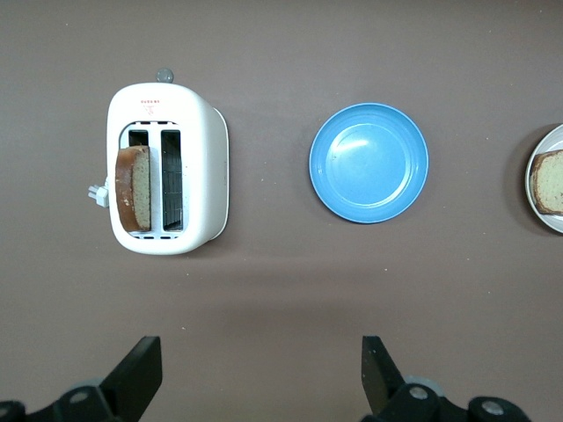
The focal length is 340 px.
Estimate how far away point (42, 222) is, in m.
0.60
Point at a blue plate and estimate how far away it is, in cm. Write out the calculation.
Pixel: (368, 158)
Opposite edges: (369, 103), (369, 222)
Size in pixels = 222 - 103 = 119 px
Actual size ≈ 19.8 cm
Distance = focal length × actual size / size in pixels = 340 × 19.8 / 119 = 56.6 cm
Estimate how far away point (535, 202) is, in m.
0.57
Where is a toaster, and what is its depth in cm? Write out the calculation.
Pixel: (161, 123)
Opposite edges: (158, 82), (158, 254)
Size in pixels = 254 - 82 = 172 px
Actual size ≈ 21.9 cm
Distance = focal length × actual size / size in pixels = 340 × 21.9 / 172 = 43.3 cm
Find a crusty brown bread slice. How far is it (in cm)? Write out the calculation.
Pixel: (134, 163)
Opposite edges: (131, 147), (133, 230)
Size in pixels = √((133 - 131)² + (230 - 147)²) = 83 px
Actual size ≈ 9.8 cm
Distance = focal length × actual size / size in pixels = 340 × 9.8 / 83 = 40.1 cm
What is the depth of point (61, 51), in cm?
57.4
